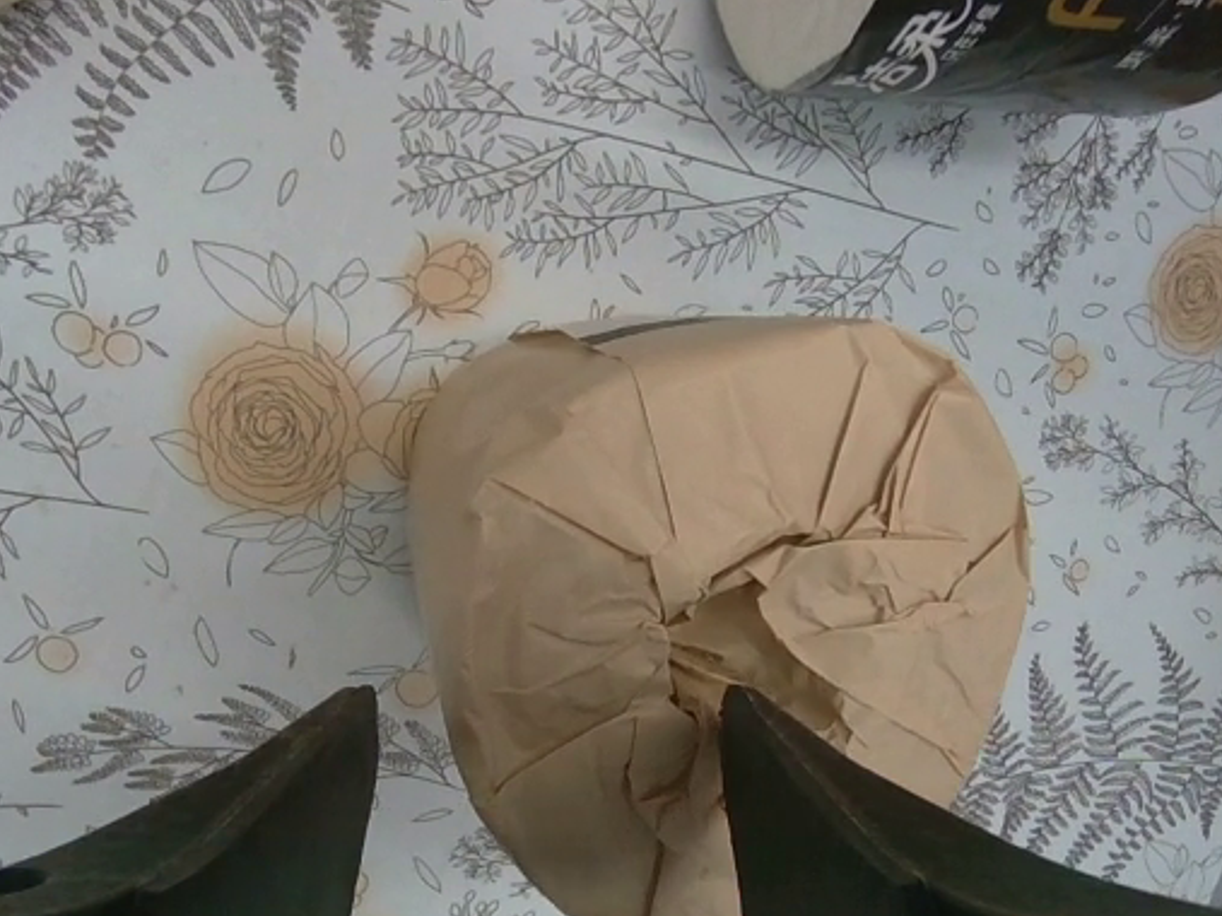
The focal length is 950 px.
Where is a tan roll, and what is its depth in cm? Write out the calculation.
Location: (724, 601)
Edges: (432, 655), (1026, 611)
Span in pixels = sqrt((1026 - 432)^2 + (655 - 611)^2) = 596 px
Actual span ≈ 10.3 cm
Distance = focal length * actual span / span in pixels = 950 * 10.3 / 596 = 16.4 cm
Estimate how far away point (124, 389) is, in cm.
21.9
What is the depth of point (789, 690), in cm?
16.1
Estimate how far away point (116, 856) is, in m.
0.081
